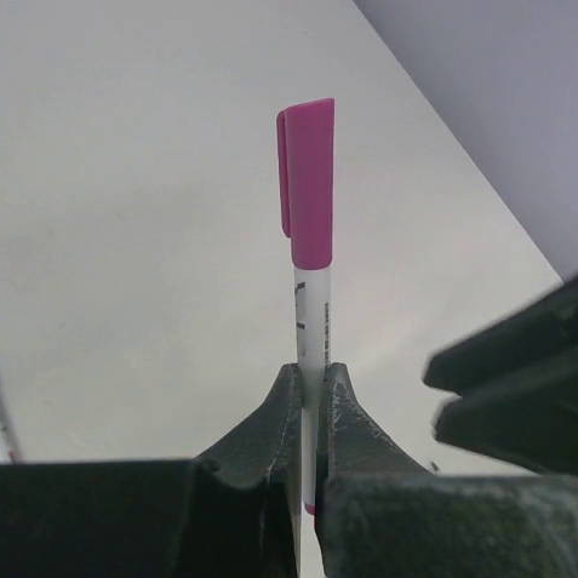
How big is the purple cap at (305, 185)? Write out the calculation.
True size ≈ 3.9 cm
Edges: (305, 103), (305, 269)
Apparent size = 269 − 103 = 166 px
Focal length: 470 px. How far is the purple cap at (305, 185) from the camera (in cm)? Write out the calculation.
Distance from the camera = focal length × true size / apparent size = 470 × 3.9 / 166 = 11.0 cm
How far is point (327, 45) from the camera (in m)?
0.582
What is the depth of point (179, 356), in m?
0.300
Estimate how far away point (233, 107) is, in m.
0.436
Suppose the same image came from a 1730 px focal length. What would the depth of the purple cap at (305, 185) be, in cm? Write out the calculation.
Distance from the camera = focal length × true size / apparent size = 1730 × 3.9 / 166 = 40.6 cm
